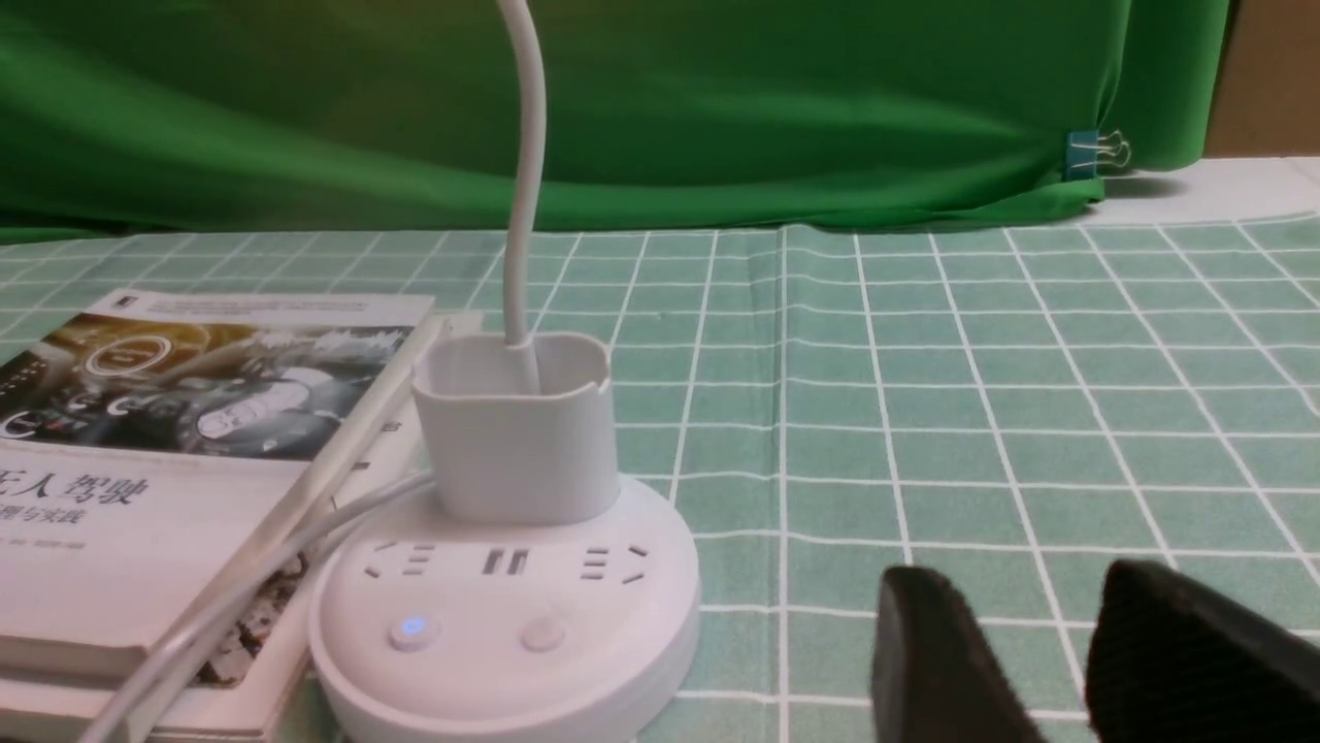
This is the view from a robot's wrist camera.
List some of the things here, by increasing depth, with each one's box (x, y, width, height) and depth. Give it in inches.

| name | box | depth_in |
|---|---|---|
| white round power strip | [309, 478, 391, 265] | 12.0 |
| book | [0, 399, 424, 344] | 12.7 |
| white plastic cup | [414, 333, 206, 193] | 12.8 |
| book | [0, 290, 440, 396] | 15.6 |
| green cloth | [0, 0, 1227, 241] | 26.3 |

